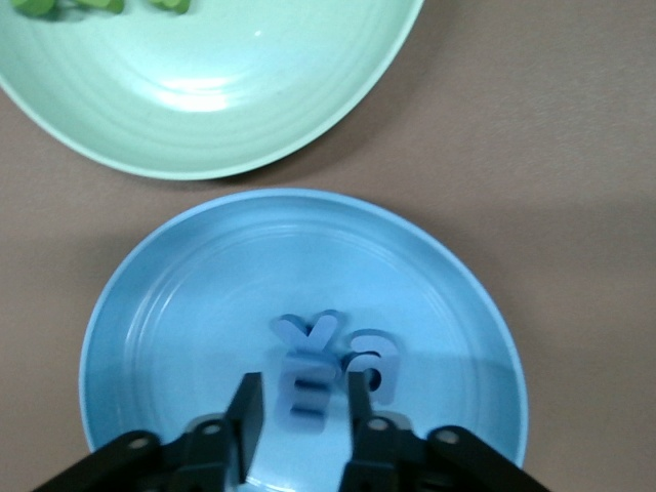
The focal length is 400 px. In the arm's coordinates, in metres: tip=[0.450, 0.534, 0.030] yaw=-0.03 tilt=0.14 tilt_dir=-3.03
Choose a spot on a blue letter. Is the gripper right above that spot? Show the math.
Blue letter: at (308, 385)
Spot straight below the gripper: (313, 368)
Error right in the picture ~ -0.003 m
Error up in the picture ~ -0.009 m
Picture right, in the arm's axes = (cos(yaw), sin(yaw)) = (cos(-0.03), sin(-0.03)) = (1.000, -0.030)
Picture up, in the arm's axes = (-sin(yaw), cos(yaw)) = (0.030, 1.000)
Move = error right * picture right + error up * picture up = -0.003 * (1.000, -0.030) + (-0.009) * (0.030, 1.000) = (-0.003, -0.009) m
New position = tip + move = (0.450, 0.534) + (-0.003, -0.009) = (0.447, 0.525) m
Distance to move = sqrt((-0.003)**2 + (-0.009)**2) = 0.009 m
Lined up (within 0.02 m)? 0.009 < 0.02, so yes
